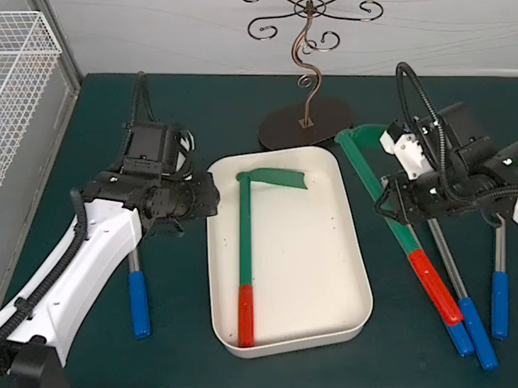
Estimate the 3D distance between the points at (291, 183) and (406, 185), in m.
0.370
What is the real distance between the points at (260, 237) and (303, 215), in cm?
9.4
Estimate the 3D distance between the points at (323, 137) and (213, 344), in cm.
47.6
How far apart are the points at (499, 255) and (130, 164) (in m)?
0.657
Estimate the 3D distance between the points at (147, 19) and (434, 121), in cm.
75.2
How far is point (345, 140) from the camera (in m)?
0.866
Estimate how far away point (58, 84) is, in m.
1.235
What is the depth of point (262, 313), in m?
0.880
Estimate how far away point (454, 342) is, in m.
0.842
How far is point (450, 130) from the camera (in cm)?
62.7
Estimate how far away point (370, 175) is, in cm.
82.3
